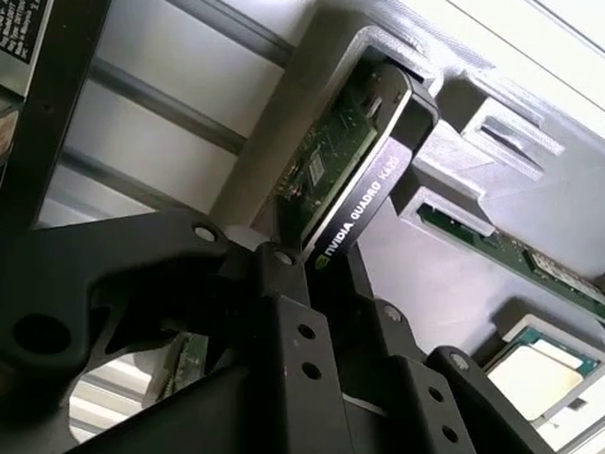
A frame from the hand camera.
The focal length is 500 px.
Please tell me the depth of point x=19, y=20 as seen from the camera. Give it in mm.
162 millimetres.
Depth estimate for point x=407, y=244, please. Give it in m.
0.220 metres.
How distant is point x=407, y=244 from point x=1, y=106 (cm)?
16.3 centimetres.
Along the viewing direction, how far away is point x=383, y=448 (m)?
0.081 metres.
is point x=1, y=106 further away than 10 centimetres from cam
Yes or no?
Yes.
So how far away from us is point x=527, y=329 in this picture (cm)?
22.8 centimetres.
